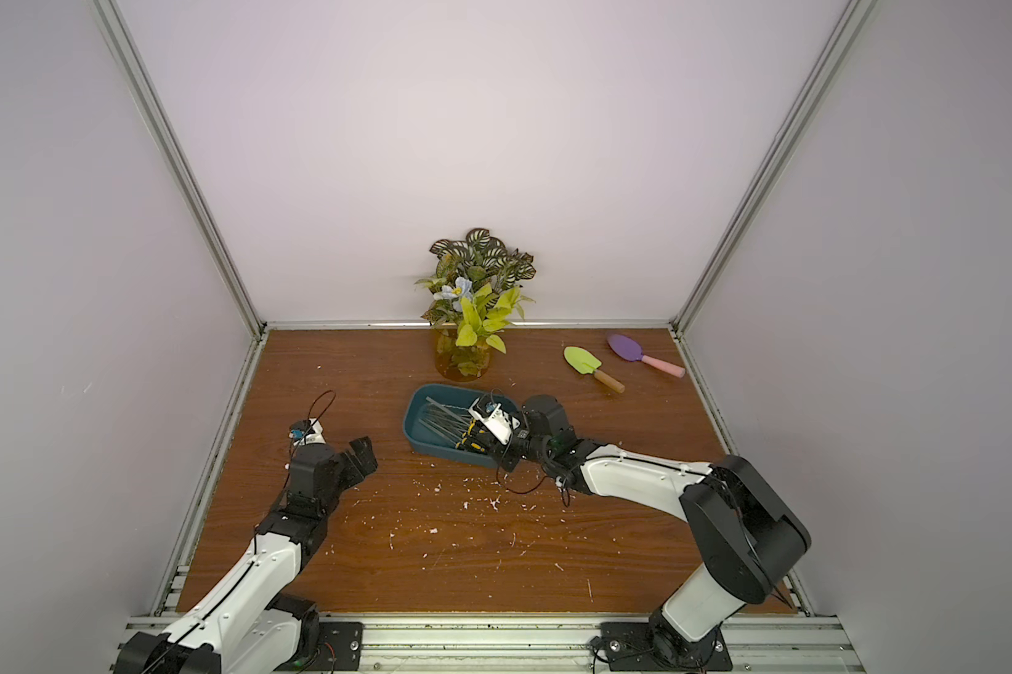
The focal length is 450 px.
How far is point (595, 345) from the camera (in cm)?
119.3
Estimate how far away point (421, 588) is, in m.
0.82
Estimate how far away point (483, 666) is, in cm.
74.5
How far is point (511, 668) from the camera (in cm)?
74.4
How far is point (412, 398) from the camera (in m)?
1.00
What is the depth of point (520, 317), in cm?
101.0
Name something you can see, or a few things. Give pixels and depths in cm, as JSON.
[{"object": "purple trowel pink handle", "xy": [622, 345], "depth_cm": 119.0}, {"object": "green trowel wooden handle", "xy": [586, 363], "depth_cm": 115.3}, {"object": "amber glass vase", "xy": [464, 364], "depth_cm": 112.0}, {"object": "artificial plant bouquet", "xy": [477, 280], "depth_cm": 106.0}, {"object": "aluminium rail", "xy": [379, 647], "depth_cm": 77.0}]
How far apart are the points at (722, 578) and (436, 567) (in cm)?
50.0
